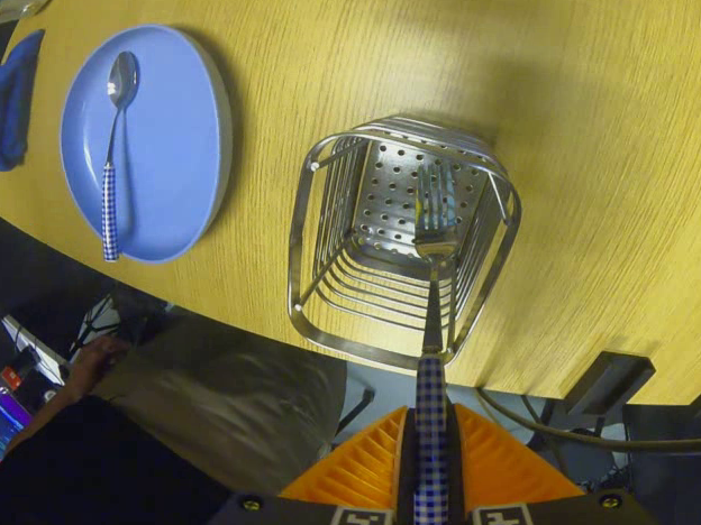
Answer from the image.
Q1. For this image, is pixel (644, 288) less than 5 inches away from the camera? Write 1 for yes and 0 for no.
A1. 0

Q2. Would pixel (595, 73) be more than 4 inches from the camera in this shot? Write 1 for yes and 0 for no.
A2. 1

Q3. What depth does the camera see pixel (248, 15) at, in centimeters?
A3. About 18.5 centimeters

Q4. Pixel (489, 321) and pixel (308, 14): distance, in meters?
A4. About 0.276 meters

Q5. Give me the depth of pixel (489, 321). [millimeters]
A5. About 257 millimeters

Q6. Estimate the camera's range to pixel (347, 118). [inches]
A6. About 8.2 inches

